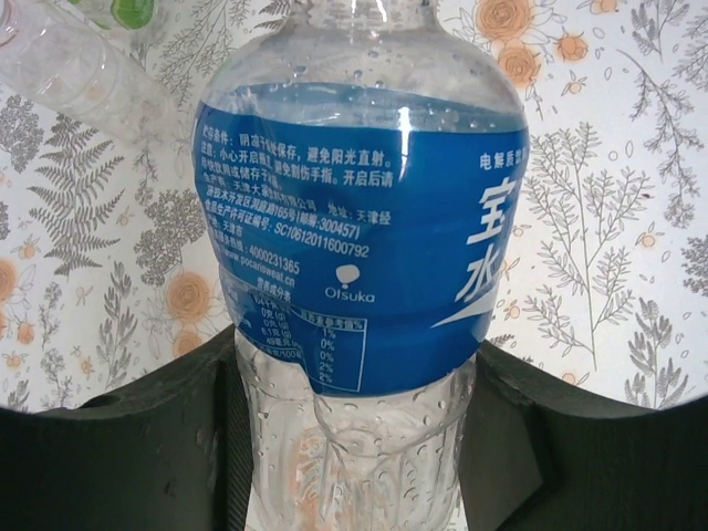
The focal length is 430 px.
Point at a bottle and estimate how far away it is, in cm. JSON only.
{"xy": [58, 63], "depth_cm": 26.5}
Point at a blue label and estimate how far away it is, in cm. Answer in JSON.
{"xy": [360, 238], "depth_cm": 6.2}
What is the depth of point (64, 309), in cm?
37.6
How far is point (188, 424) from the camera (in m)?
0.080
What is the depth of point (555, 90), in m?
0.308
